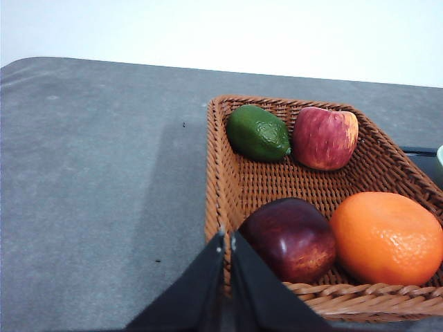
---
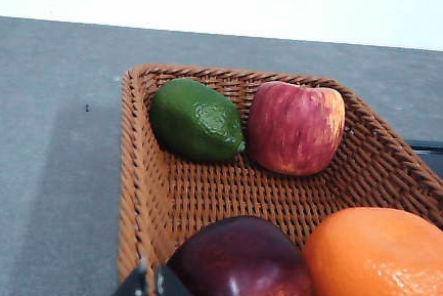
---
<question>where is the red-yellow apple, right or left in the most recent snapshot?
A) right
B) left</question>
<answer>A)</answer>
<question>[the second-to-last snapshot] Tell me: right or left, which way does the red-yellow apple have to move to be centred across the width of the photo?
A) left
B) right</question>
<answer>A)</answer>
